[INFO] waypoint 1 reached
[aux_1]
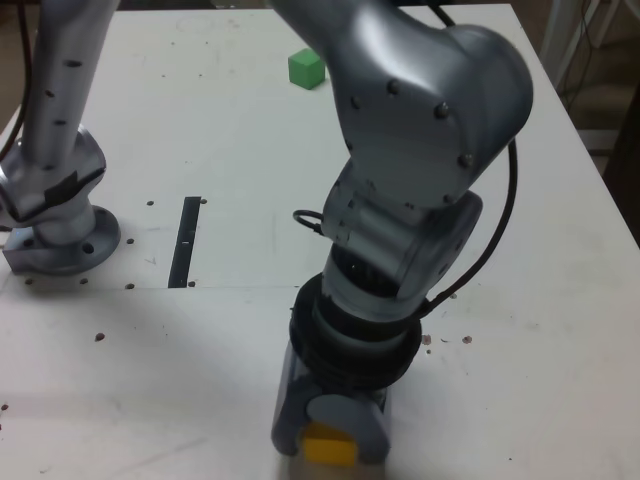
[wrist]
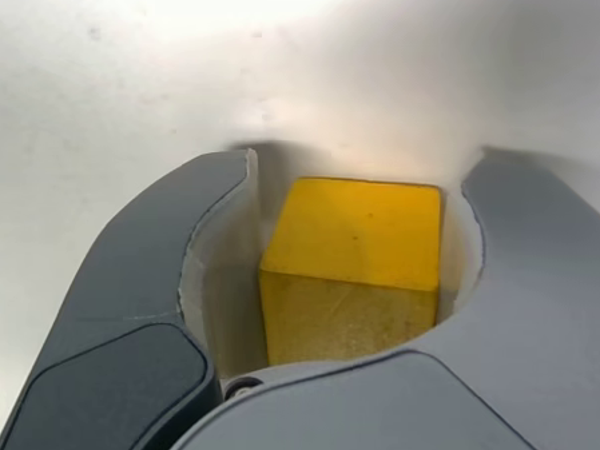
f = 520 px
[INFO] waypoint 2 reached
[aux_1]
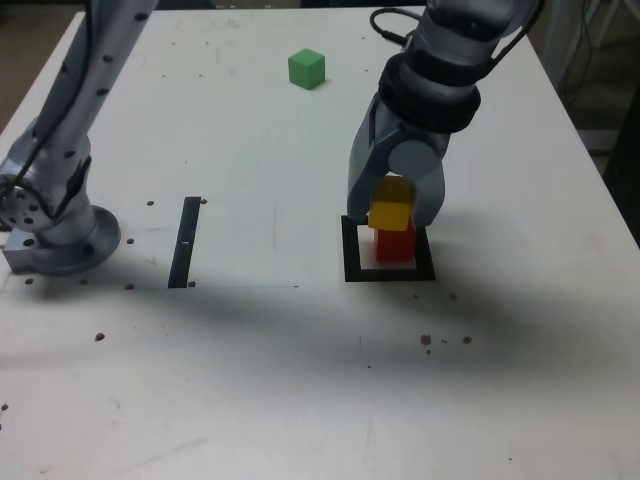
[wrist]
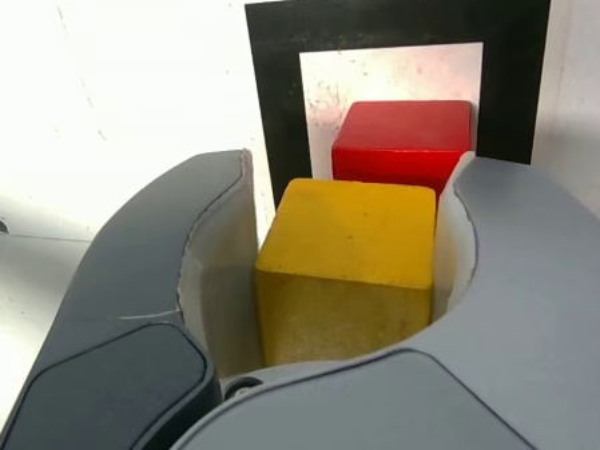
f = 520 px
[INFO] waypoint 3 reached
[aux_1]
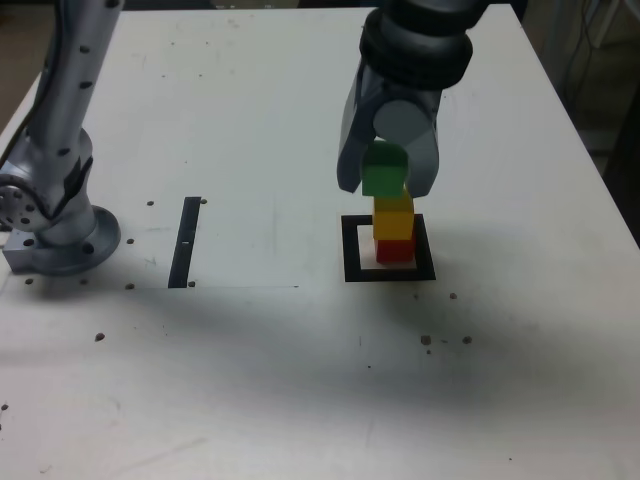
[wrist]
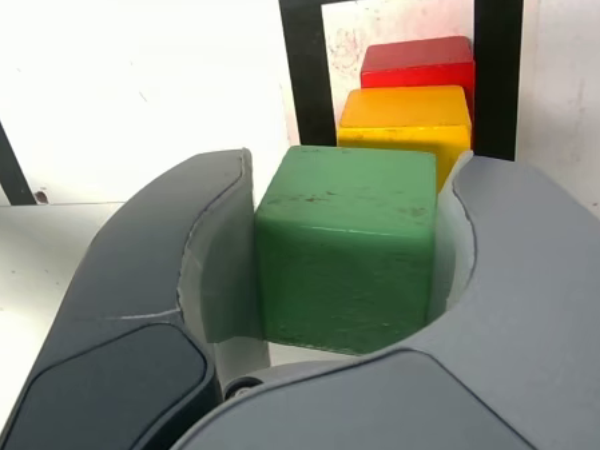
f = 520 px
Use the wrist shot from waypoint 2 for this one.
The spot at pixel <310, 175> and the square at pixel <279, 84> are 3.9 cm apart.
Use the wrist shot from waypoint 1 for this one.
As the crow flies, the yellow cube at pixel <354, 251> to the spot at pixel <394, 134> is 3.6 cm.
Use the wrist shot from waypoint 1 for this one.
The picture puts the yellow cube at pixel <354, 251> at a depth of 12.3 cm.
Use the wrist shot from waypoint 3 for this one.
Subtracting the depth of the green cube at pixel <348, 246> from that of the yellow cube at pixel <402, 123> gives 4.8 cm.
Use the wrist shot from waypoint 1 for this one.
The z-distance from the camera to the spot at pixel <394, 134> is 13.8 cm.
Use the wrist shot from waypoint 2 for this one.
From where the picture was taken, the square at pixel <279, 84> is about 19.4 cm away.
